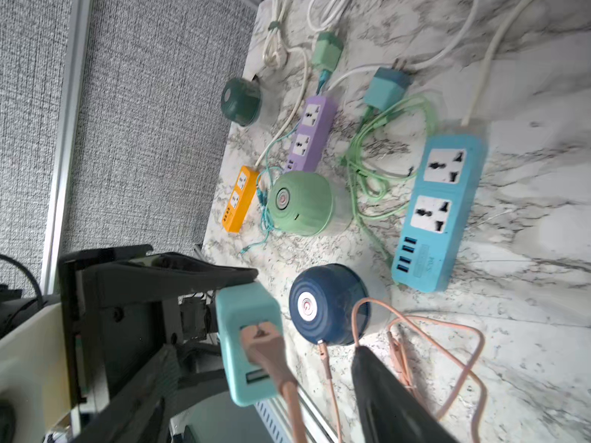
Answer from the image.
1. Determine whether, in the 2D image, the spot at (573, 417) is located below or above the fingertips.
below
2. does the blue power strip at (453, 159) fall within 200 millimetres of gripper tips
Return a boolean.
false
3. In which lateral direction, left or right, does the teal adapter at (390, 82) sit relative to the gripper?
right
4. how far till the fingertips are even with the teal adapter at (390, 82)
approx. 0.313 metres
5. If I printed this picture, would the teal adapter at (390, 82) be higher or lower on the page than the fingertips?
higher
